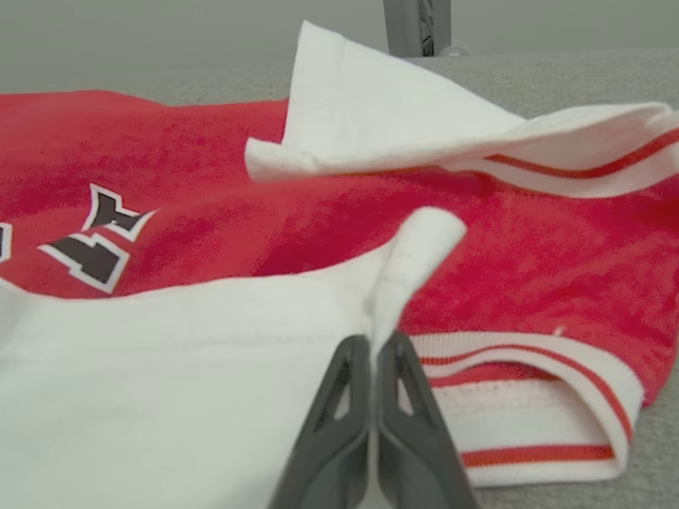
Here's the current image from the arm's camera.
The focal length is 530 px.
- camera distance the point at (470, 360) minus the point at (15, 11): -50.4 centimeters
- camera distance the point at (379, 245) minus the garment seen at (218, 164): -4.3 centimeters
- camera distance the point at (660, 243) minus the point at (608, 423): 2.9 centimeters
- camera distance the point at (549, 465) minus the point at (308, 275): -4.0 centimeters
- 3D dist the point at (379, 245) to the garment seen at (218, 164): 7.7 centimeters
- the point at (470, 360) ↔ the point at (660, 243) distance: 6.2 centimeters
